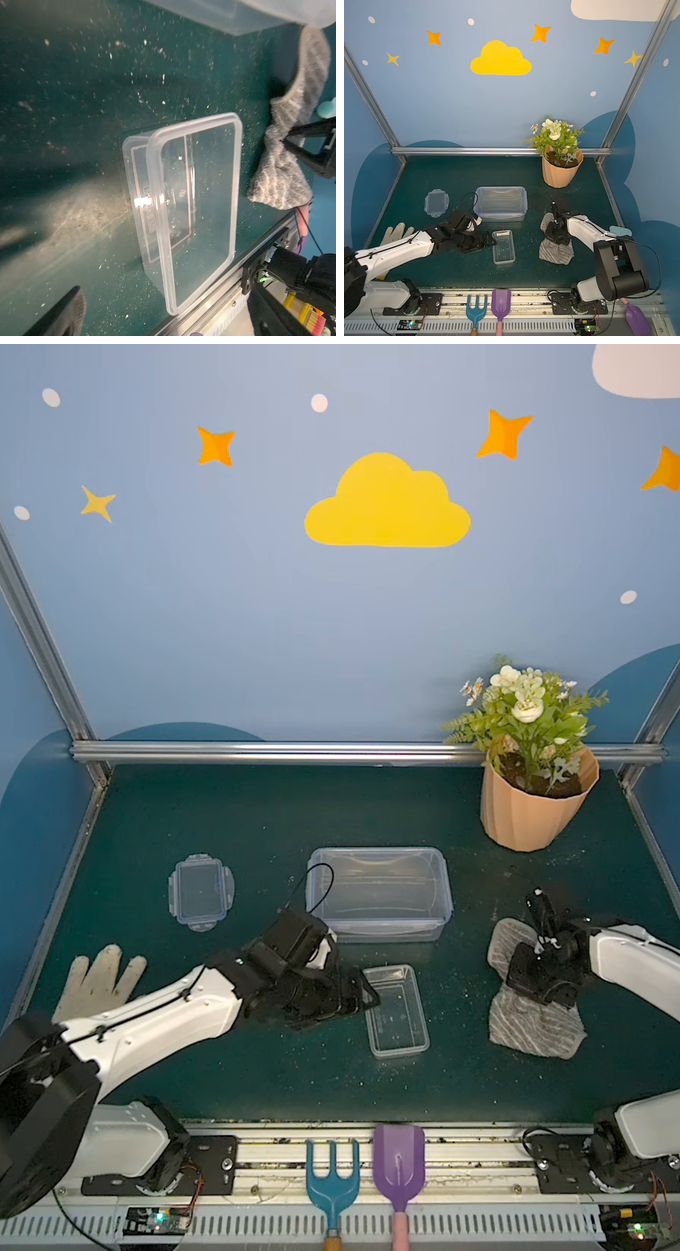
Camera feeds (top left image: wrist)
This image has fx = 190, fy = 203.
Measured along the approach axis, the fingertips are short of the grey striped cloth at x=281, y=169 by 20.1 centimeters.
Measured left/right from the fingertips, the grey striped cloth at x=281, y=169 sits 17.5 centimeters right.
